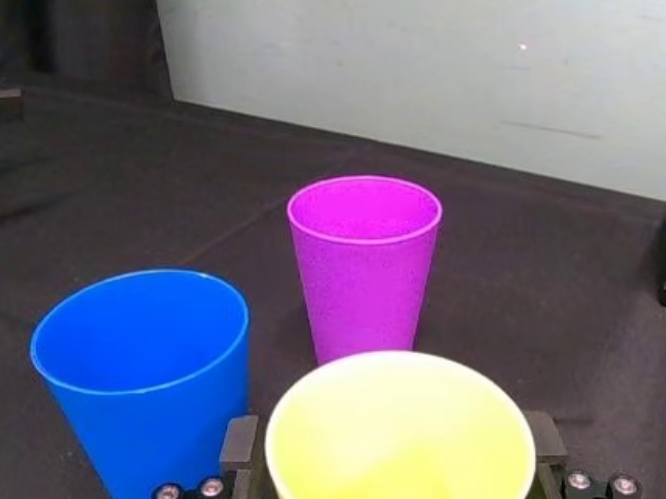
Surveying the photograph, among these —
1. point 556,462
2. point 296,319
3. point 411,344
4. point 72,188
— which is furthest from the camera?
point 72,188

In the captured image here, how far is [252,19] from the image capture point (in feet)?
3.05

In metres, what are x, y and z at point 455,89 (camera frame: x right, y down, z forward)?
(0.154, -0.200, 0.785)

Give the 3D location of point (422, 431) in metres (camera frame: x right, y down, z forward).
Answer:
(0.027, 0.055, 0.180)

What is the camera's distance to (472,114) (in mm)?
785

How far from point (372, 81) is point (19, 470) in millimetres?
713

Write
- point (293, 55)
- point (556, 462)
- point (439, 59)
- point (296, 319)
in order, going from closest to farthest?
point (556, 462) < point (296, 319) < point (439, 59) < point (293, 55)

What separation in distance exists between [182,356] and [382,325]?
80 millimetres

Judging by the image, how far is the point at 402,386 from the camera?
178mm

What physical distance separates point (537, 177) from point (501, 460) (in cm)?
36.2

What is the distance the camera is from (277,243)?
1.316 ft

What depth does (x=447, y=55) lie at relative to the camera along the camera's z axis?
0.78 metres

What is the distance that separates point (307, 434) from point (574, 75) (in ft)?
2.11

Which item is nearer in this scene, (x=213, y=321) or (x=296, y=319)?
(x=213, y=321)

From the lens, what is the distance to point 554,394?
26.9cm

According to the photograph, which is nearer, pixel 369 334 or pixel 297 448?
pixel 297 448

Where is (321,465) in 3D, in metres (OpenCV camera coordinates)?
(-0.003, 0.064, 0.177)

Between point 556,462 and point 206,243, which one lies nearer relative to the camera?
point 556,462

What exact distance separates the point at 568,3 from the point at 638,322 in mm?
474

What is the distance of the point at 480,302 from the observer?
0.34 m

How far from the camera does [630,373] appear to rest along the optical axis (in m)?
0.28

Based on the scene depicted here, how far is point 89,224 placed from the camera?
427mm

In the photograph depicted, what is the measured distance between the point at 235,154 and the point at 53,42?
0.51 m
